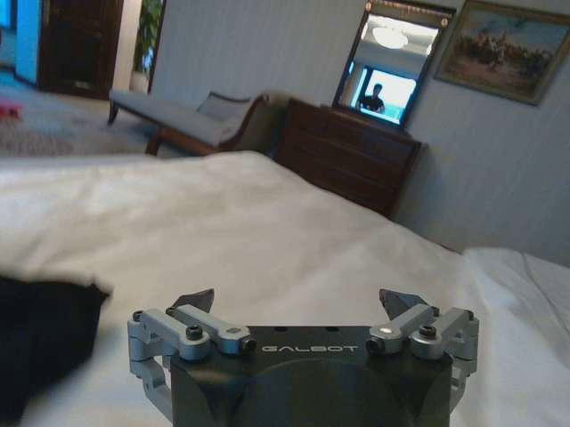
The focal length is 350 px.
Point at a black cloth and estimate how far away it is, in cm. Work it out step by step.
Location: (370, 102)
Edge pixels: (361, 103), (383, 103)
Size in pixels = 383 - 361 = 22 px
Real size: about 19.6 cm
Depth = focal length * real size / size in pixels = 350 * 19.6 / 22 = 311.8 cm
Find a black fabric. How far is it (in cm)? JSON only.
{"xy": [48, 318], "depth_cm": 37.0}
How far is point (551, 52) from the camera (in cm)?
252.3
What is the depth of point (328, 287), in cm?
68.9
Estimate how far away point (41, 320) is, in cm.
36.5
